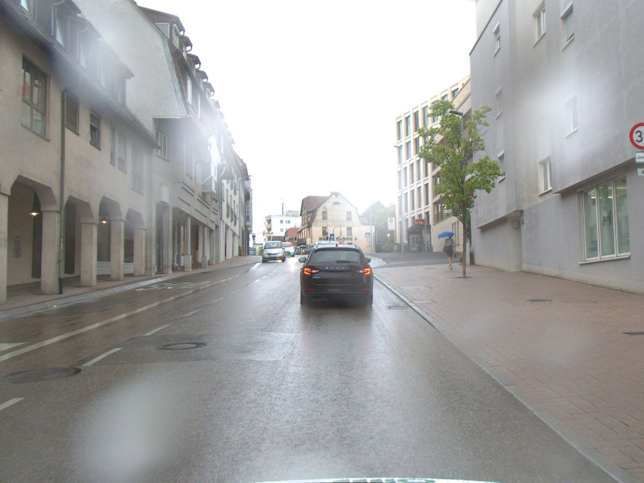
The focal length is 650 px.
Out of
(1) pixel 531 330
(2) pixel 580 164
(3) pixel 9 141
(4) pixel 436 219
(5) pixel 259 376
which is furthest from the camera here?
(4) pixel 436 219

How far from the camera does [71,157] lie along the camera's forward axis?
22.4 meters

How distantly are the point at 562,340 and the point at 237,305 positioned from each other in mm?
8836

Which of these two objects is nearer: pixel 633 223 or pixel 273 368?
pixel 273 368

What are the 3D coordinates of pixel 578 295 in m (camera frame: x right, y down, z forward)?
(6.50, 1.31, 16.24)

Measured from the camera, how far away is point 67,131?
72.0 feet

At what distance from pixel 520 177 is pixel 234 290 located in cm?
1251

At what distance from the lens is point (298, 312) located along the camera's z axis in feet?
46.9

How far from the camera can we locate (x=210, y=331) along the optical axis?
11.8m

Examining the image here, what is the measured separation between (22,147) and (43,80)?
3.15 m

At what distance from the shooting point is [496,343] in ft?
32.2

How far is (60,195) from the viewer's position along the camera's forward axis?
21363 mm

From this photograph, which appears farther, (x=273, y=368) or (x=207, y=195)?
(x=207, y=195)

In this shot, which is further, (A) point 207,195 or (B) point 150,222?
(A) point 207,195

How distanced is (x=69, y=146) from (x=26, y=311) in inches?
275

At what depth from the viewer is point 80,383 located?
7566mm

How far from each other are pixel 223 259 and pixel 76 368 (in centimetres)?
4347

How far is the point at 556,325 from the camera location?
11.5 metres

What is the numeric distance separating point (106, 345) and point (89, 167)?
1487 cm

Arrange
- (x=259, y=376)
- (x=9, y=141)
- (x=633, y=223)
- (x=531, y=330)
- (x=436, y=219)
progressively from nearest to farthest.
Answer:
(x=259, y=376), (x=531, y=330), (x=633, y=223), (x=9, y=141), (x=436, y=219)

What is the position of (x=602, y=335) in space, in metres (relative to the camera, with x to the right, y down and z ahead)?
(4.51, 1.45, 10.28)

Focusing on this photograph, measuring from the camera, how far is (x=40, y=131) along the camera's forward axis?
2060 cm

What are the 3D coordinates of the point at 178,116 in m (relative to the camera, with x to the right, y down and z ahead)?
(-7.10, -5.88, 32.44)
